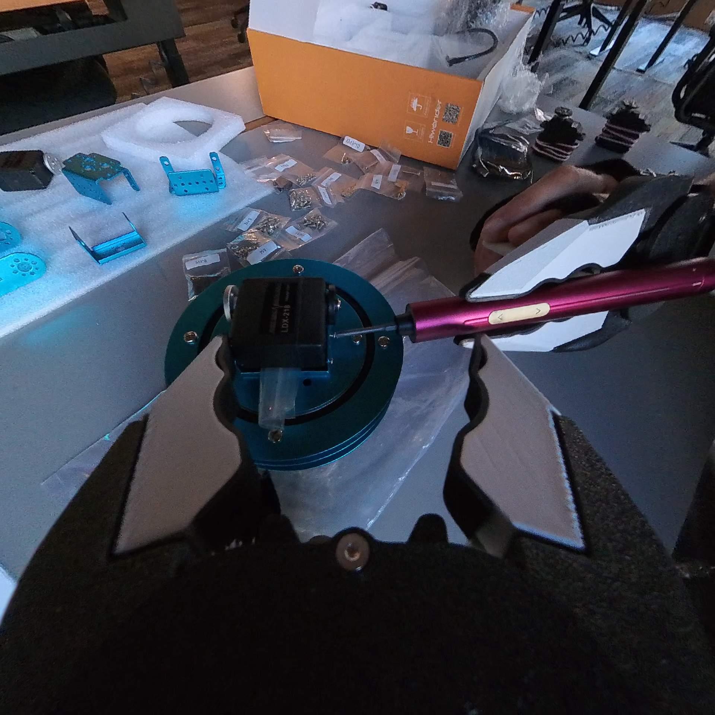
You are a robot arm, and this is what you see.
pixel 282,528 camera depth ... 6 cm
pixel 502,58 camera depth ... 35 cm
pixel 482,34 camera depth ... 41 cm
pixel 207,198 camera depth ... 32 cm
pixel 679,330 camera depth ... 27 cm
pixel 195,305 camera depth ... 16 cm
